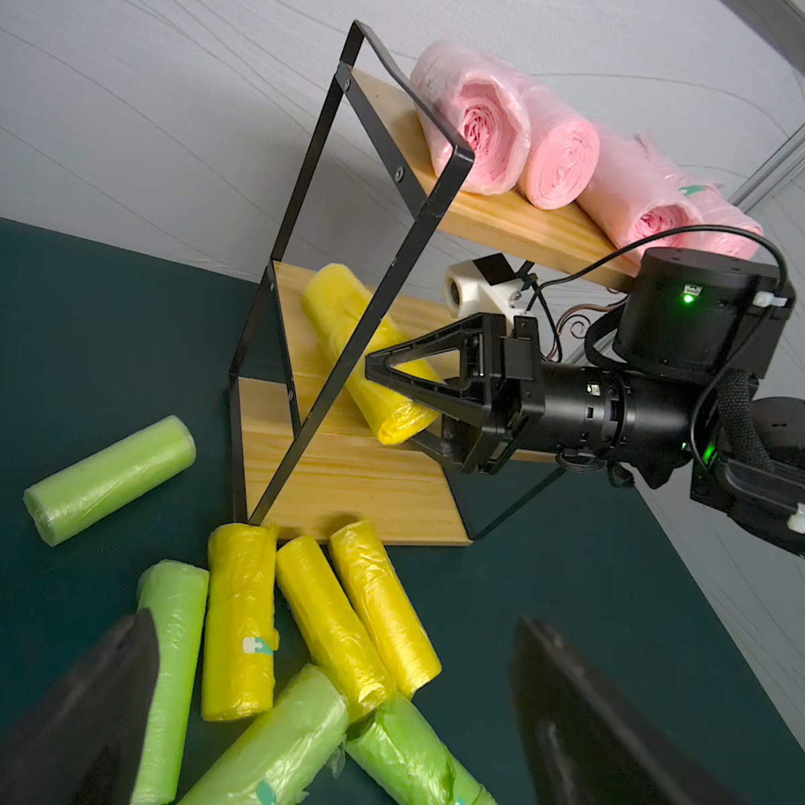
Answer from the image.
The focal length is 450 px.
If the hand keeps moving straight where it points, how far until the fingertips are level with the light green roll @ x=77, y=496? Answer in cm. Still 23 centimetres.
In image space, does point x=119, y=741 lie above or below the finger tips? Point x=119, y=741 appears below the finger tips in the 2D image.
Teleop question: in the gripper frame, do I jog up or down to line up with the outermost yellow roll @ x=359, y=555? Shift down.
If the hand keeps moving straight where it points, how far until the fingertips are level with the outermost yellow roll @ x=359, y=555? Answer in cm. Still 25 centimetres.
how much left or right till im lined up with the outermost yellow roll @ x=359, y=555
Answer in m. I'd say 0.02 metres right.
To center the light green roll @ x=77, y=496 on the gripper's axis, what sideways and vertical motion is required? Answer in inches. Go 8 inches left and 6 inches down.
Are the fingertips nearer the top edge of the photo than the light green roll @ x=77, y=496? No.
